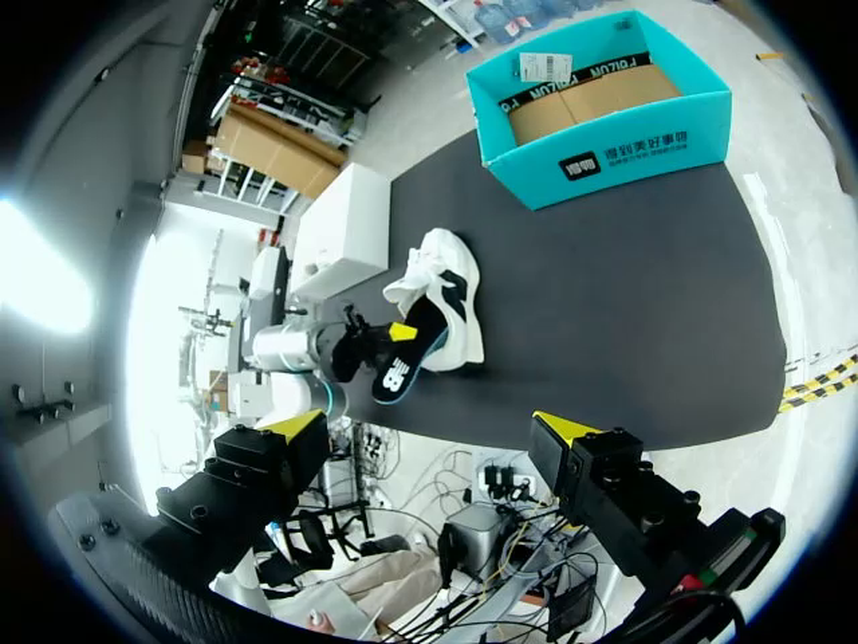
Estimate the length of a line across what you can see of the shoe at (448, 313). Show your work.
Actual size ≈ 24.1 cm
Opposite edges: (414, 249), (474, 362)
Apparent size = sqrt((474 - 414)^2 + (362 - 249)^2) = 128 px
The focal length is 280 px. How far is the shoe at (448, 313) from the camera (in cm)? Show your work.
Distance from the camera = focal length * actual size / apparent size = 280 * 24.1 / 128 = 52.7 cm
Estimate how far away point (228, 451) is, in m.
0.079
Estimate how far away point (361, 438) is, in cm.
198.1
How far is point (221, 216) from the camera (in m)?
3.969
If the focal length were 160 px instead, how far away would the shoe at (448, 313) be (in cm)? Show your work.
Distance from the camera = focal length * actual size / apparent size = 160 * 24.1 / 128 = 30.1 cm
